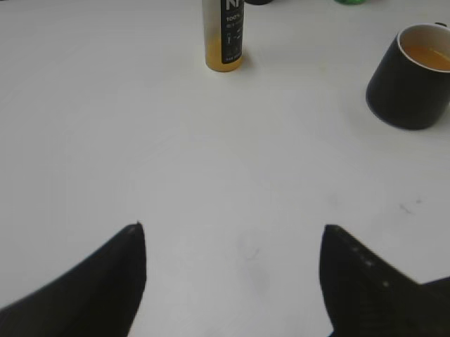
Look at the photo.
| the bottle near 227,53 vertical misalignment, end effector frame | Up by 5 cm. |
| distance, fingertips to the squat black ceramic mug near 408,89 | 31 cm. |
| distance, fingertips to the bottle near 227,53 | 34 cm. |
